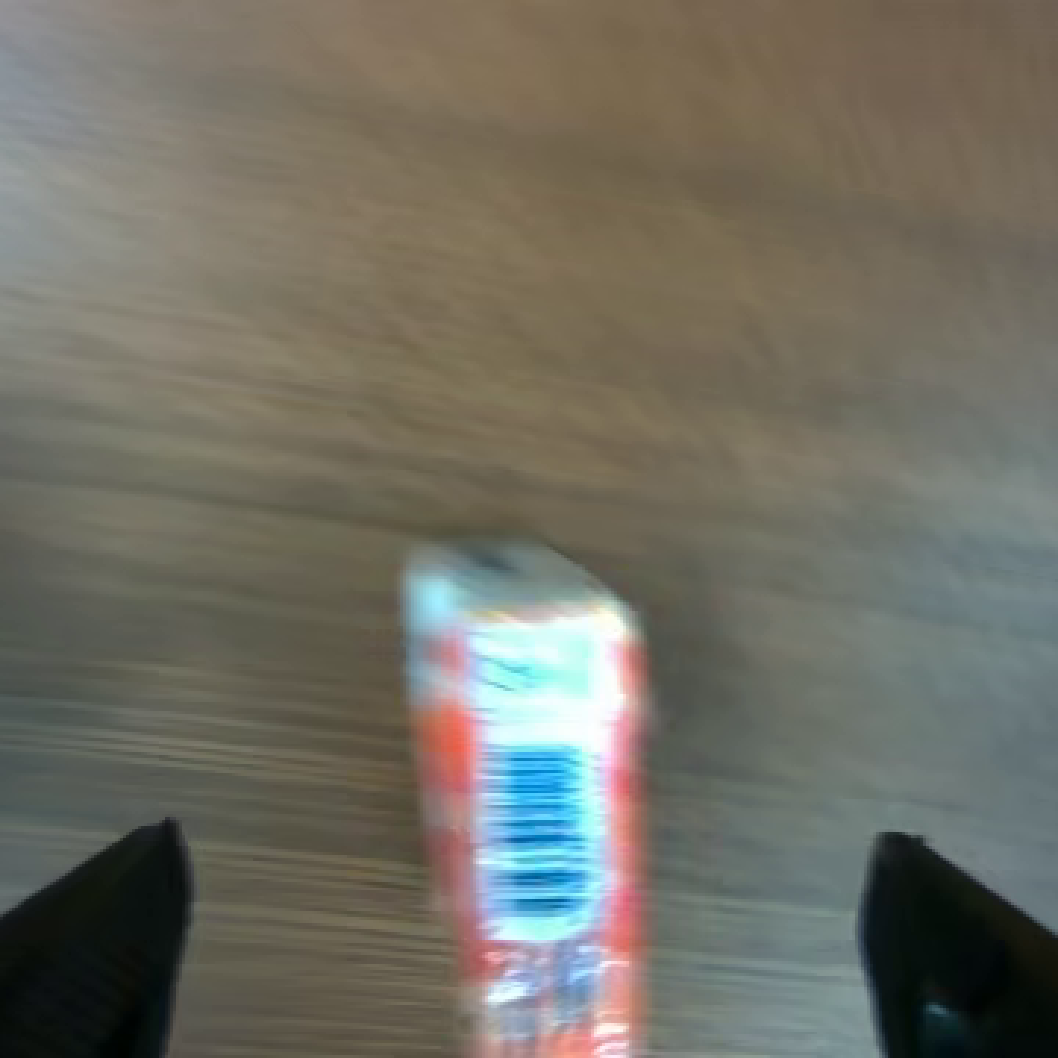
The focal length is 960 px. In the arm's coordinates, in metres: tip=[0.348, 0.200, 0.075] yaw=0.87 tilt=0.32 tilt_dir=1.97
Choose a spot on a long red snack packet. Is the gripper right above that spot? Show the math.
Long red snack packet: pixel (524, 650)
Going straight down, the gripper lands at: (492, 761)
Error right in the image ≈ 0.004 m
Error up in the image ≈ 0.015 m
Image right, in the arm's axes = (cos(yaw), sin(yaw)) = (cos(0.87), sin(0.87)) = (0.645, 0.764)
Image up, in the arm's axes = (-sin(yaw), cos(yaw)) = (-0.764, 0.645)
Move = error right × image right + error up × image up = 0.004 × (0.645, 0.764) + 0.015 × (-0.764, 0.645) = (-0.009, 0.013) m
Target = tip + move = (0.348, 0.200) + (-0.009, 0.013) = (0.339, 0.213) m
Length of the move = √((-0.009)² + 0.013²) = 0.016 m
Lined up (within 0.02 m)? 0.016 < 0.02, so yes
